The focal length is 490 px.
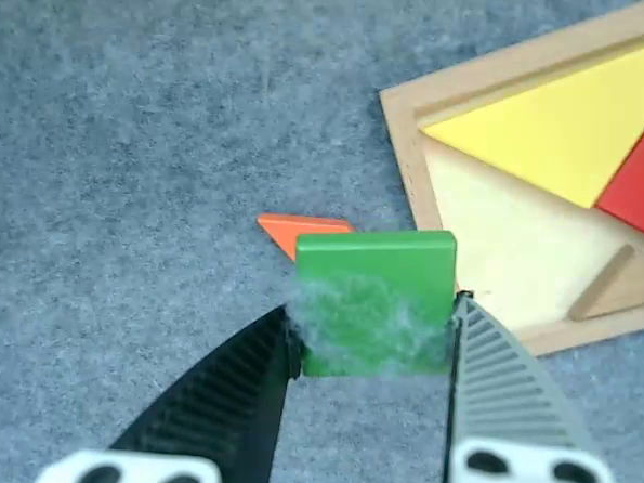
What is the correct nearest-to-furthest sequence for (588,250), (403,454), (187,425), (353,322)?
1. (187,425)
2. (353,322)
3. (588,250)
4. (403,454)

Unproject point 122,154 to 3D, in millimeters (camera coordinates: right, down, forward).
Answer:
(-74, -32, 184)

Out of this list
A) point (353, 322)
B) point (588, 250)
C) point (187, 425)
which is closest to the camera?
point (187, 425)

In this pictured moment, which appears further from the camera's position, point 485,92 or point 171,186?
point 171,186

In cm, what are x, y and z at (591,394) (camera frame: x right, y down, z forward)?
(11.5, 6.5, 20.7)

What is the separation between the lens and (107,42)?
171 mm

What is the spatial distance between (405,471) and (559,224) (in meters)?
0.132

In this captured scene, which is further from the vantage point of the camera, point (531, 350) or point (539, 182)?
point (531, 350)

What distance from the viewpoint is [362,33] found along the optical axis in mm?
164

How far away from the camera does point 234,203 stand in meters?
0.188

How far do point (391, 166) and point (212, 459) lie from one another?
0.125 m

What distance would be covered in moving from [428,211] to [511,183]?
1.26 inches

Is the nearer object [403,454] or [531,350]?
[531,350]

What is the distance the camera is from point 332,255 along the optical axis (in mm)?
111

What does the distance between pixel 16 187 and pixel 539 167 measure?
19.3 centimetres

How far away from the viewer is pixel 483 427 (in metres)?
0.082

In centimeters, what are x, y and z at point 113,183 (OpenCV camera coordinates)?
(-8.0, -2.2, 18.9)

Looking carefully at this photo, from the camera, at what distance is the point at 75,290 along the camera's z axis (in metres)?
0.207

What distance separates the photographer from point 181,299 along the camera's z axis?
20.4 centimetres

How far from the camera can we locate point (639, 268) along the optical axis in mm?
176

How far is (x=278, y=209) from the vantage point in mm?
188

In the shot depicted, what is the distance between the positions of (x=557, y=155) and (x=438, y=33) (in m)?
0.057

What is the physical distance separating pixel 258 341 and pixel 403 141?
0.089 metres
